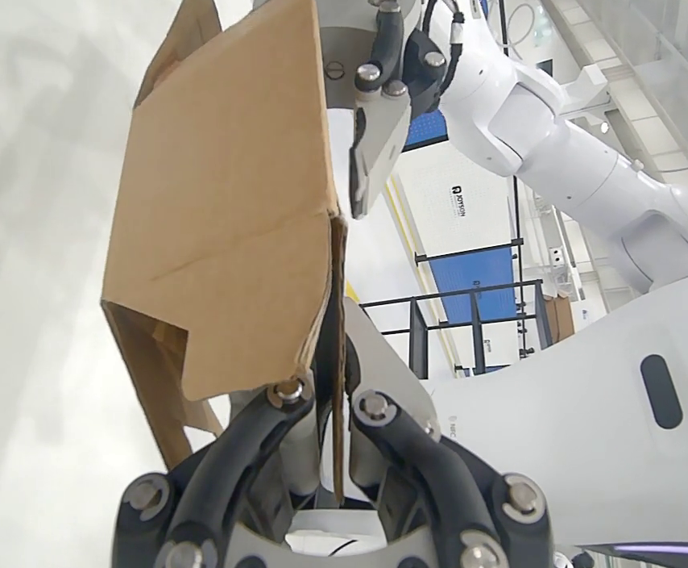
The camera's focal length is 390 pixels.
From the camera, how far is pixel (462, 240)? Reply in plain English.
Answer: I'd say 3.85 m.
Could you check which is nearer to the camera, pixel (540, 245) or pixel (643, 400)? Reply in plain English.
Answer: That would be pixel (643, 400).
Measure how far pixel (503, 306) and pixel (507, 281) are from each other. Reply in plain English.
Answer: Somewhere around 0.58 m.
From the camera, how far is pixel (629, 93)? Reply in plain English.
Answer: Around 4.66 m.
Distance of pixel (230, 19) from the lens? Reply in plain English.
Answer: Somewhere near 0.49 m.
